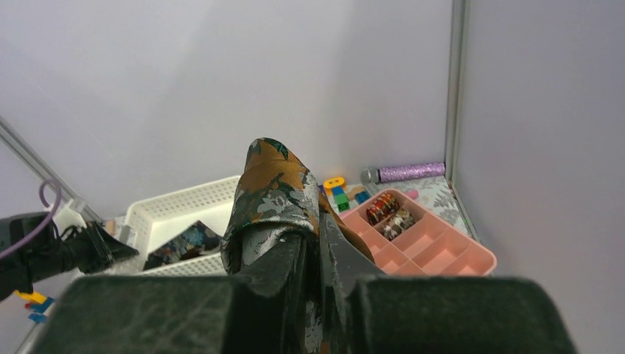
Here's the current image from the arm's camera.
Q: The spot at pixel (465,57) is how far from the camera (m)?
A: 0.697 metres
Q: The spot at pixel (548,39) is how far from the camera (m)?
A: 0.413 metres
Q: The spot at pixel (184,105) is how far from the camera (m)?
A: 0.822 metres
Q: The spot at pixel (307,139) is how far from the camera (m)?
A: 0.886 metres
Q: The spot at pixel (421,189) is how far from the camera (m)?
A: 0.900 metres
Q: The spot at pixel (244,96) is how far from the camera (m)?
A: 0.805 metres
